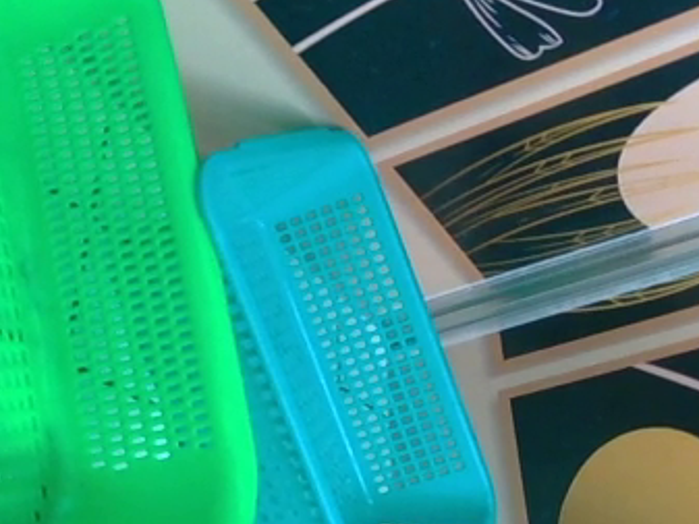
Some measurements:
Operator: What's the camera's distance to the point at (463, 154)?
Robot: 691 millimeters.
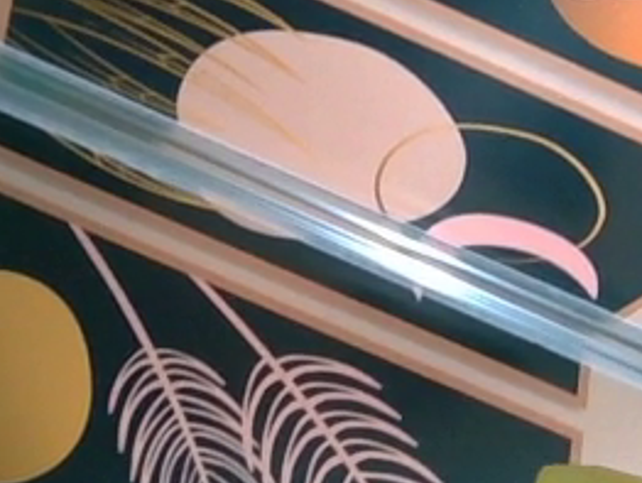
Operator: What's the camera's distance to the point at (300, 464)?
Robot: 817 millimeters.
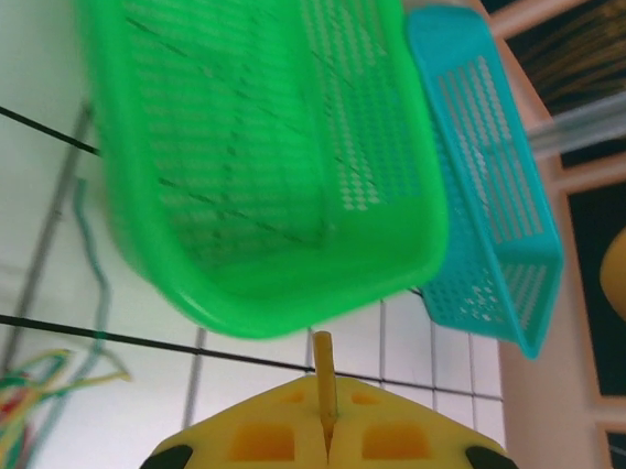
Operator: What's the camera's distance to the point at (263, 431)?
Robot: 72 millimeters.
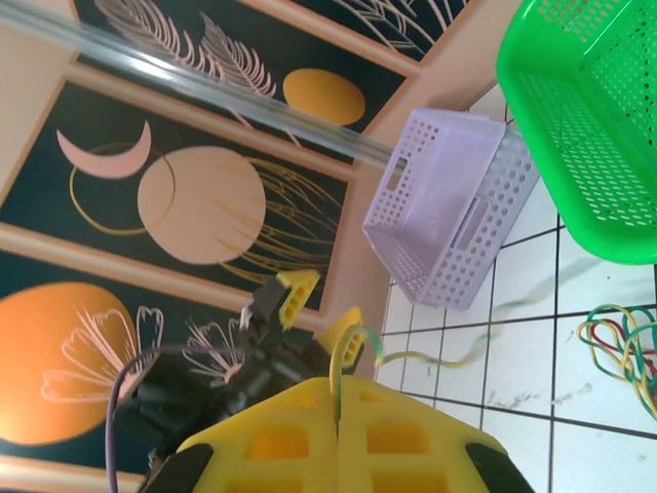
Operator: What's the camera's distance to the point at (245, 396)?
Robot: 367 millimeters.
